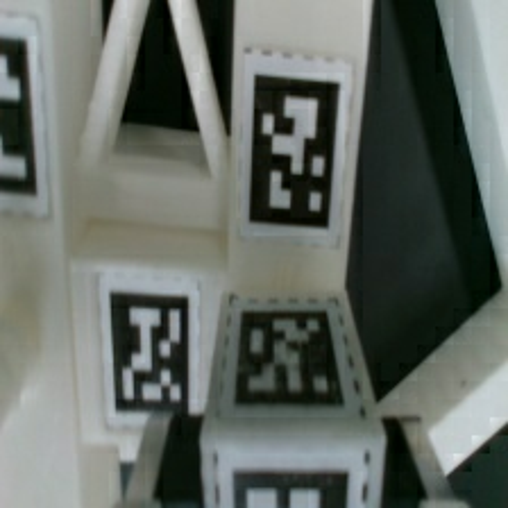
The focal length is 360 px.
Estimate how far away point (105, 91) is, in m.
0.089
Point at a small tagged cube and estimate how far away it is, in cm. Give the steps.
Location: (150, 325)
Edge pixels: (103, 349), (198, 349)
Size in pixels = 198 - 103 = 95 px
Actual size ≈ 2.4 cm
Depth = focal length * actual size / size in pixels = 360 * 2.4 / 95 = 9.1 cm
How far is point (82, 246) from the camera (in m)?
0.090
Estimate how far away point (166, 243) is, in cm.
9.3
